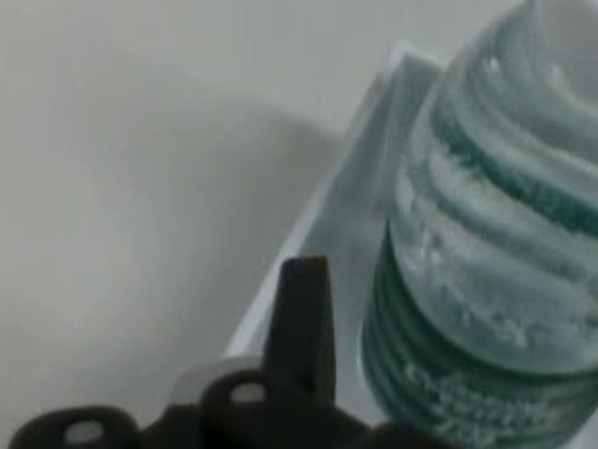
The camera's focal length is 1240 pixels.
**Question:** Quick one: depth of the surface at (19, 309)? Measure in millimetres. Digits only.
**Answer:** 343

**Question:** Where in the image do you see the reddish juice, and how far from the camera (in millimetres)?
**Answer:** not visible

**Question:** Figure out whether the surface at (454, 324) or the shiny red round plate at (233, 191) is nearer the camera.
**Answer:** not found

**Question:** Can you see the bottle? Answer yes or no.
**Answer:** yes

